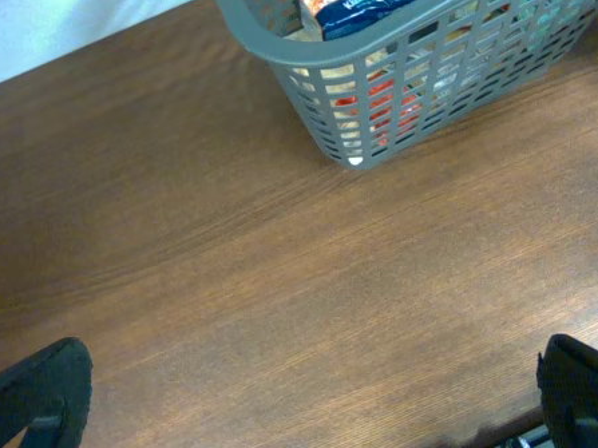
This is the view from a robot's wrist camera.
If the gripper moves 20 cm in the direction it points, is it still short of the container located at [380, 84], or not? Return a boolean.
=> True
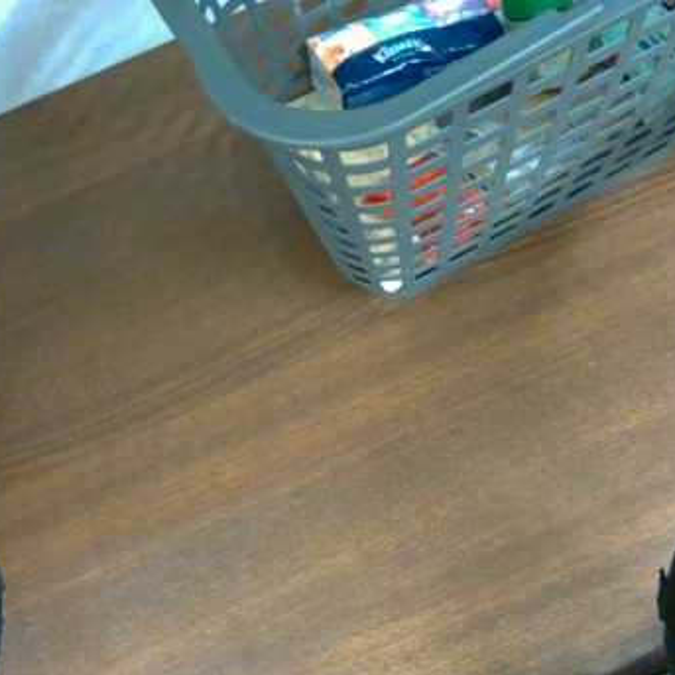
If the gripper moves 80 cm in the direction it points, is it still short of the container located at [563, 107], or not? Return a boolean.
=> False
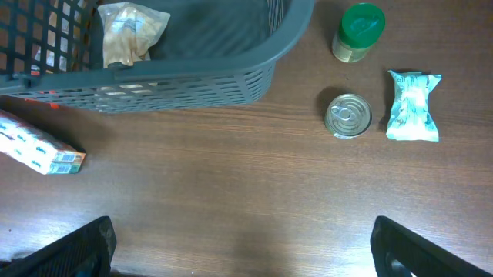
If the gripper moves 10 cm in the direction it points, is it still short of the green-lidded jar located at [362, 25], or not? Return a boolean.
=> True
